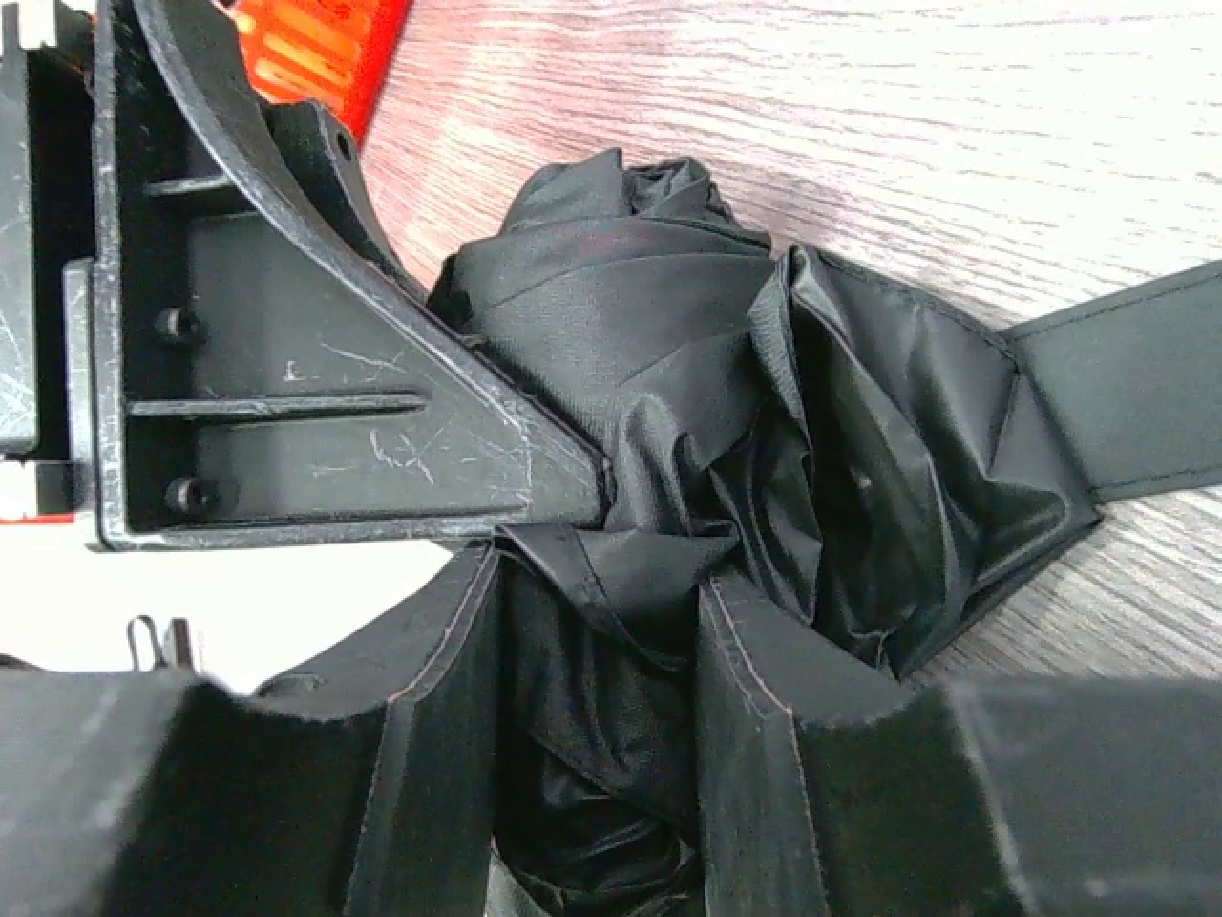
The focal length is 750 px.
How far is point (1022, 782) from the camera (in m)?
0.033
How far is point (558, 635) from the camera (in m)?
0.115
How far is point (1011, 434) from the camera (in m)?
0.112
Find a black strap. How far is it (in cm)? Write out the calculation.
Location: (1127, 363)
Edges: (1112, 295), (1170, 489)
Apparent size = sqrt((1170 - 1112)^2 + (489 - 295)^2) = 202 px
Real size ≈ 2.9 cm
Depth = focal length * real size / apparent size = 750 * 2.9 / 202 = 10.8 cm
